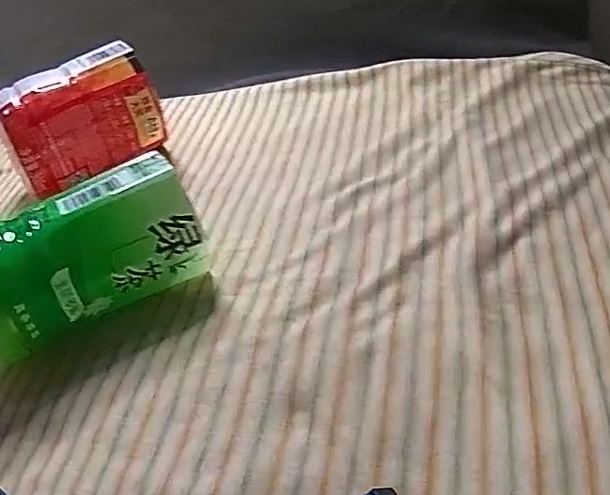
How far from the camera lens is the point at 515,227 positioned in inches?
10.23

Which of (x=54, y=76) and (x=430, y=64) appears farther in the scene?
(x=430, y=64)

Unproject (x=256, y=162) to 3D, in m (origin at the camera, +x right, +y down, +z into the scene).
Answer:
(-0.028, -0.051, 0.344)

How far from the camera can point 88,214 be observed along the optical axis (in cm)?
23.1

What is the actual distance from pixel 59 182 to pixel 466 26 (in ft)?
1.084

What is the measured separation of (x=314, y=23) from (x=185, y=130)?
14.9 centimetres

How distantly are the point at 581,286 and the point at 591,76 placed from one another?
0.203 m

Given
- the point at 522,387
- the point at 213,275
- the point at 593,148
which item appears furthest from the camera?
the point at 593,148

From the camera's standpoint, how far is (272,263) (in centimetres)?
27.0

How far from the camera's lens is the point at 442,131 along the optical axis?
331 millimetres

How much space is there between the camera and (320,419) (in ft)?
0.655

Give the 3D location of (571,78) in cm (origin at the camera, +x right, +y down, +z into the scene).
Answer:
(18.6, -12.0, 35.7)

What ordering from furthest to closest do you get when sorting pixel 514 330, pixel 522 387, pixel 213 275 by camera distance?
pixel 213 275
pixel 514 330
pixel 522 387

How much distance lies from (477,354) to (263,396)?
0.273ft

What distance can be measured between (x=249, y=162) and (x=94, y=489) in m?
0.214

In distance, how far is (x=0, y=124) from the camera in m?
0.304

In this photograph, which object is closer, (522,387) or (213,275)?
(522,387)

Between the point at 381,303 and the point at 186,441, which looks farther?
the point at 381,303

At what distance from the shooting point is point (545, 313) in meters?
0.220

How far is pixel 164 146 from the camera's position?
38.4cm

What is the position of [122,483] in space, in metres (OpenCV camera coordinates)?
(-0.064, 0.085, 0.188)

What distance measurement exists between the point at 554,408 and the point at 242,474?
0.112 metres

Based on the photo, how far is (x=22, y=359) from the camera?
245 mm
